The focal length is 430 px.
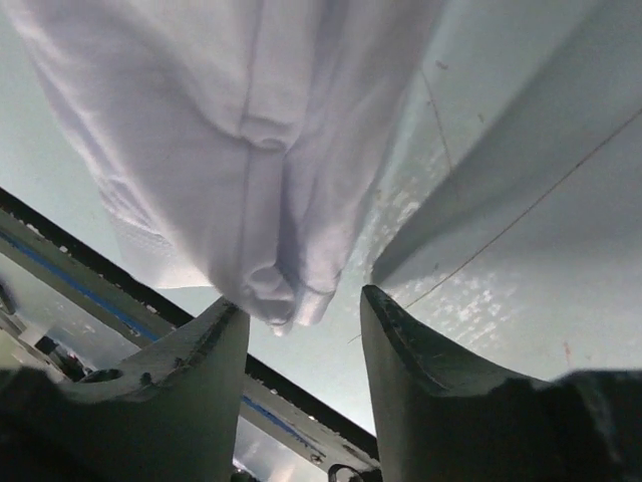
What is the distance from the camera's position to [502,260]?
0.115 m

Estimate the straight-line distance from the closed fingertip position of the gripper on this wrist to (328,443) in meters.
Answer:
0.222

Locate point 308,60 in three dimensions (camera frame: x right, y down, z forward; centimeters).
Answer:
(-0.3, -3.6, 8.6)

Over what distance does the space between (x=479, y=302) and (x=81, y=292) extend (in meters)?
0.327

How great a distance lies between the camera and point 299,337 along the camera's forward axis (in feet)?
0.705

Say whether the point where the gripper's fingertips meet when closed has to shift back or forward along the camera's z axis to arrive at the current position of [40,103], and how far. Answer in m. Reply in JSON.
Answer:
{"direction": "forward", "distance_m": 0.021}

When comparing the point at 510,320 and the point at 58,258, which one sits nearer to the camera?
the point at 510,320

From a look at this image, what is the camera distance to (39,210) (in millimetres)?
267

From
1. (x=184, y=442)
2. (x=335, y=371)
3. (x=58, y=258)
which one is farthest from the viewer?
(x=58, y=258)

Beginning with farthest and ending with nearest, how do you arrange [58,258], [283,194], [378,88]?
[58,258], [283,194], [378,88]

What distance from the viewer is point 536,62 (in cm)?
7.7

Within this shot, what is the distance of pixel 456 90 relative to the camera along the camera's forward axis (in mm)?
88

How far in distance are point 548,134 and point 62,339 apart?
759mm

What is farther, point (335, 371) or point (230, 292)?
point (335, 371)

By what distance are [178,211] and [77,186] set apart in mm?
134

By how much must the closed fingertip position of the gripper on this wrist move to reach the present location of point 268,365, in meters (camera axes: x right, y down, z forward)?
(-0.027, 0.059, 0.118)

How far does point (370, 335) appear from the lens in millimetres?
124

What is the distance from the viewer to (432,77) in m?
0.088

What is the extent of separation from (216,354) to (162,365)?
1.6cm

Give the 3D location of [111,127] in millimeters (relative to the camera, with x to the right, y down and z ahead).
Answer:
(-48, -26, 97)

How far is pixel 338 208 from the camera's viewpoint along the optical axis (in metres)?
0.112

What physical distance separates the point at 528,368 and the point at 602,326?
0.115 feet

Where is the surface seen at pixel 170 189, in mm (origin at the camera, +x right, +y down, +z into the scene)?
(-37, -13, 106)

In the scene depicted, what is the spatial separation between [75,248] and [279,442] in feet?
0.826

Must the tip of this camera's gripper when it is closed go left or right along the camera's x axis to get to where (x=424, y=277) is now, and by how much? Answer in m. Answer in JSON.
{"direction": "right", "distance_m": 0.038}

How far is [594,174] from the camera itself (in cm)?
8.7
